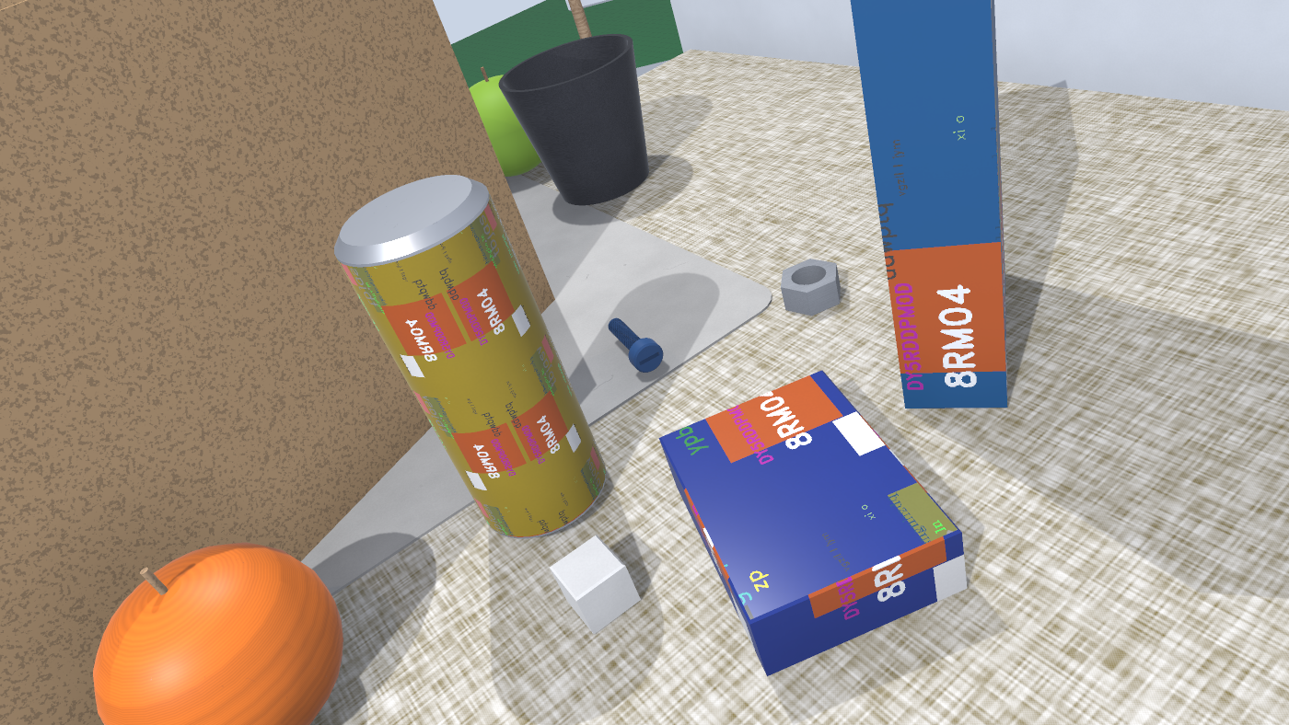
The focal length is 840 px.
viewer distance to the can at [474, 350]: 274 millimetres.
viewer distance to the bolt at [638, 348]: 387 millimetres.
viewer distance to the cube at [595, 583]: 278 millimetres.
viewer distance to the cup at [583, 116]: 518 millimetres.
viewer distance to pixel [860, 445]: 283 millimetres.
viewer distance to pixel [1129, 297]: 345 millimetres.
